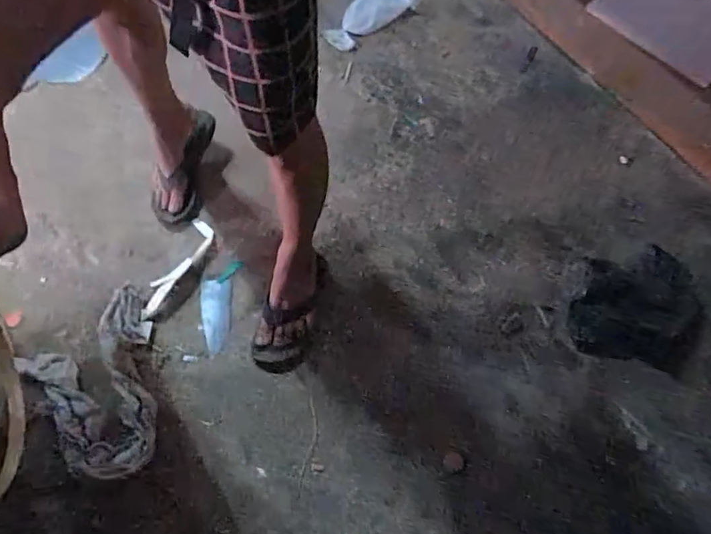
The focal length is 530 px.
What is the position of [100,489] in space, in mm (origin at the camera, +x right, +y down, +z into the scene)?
(-454, 395, 887)

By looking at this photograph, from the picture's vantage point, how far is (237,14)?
512 mm

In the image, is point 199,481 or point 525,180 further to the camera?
point 525,180

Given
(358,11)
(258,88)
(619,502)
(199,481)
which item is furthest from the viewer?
(358,11)

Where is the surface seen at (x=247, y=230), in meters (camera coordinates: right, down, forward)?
(-0.239, -0.080, 1.154)

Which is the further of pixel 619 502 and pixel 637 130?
pixel 637 130

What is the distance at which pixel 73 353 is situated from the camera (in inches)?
40.17

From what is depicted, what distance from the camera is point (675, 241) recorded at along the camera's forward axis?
1.026 metres

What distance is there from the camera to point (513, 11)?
1567 mm

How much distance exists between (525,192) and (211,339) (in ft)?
2.565

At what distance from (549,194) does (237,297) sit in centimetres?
74.1

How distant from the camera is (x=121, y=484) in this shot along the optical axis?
35.42 inches

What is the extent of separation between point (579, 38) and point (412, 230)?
0.764 m

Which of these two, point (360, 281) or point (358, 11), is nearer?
point (360, 281)

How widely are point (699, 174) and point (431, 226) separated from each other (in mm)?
520

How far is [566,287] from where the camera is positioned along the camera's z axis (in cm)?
109.0

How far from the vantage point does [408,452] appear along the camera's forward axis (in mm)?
964

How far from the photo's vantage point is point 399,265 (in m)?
1.149

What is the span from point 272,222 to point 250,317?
226 mm

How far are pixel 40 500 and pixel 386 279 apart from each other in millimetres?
775

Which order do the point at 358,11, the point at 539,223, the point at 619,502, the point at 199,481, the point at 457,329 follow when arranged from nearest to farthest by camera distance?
the point at 619,502 < the point at 199,481 < the point at 457,329 < the point at 539,223 < the point at 358,11

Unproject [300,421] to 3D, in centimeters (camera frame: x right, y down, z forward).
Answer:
(-10.4, 28.8, 97.1)

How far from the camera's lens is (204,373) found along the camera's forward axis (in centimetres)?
100.6
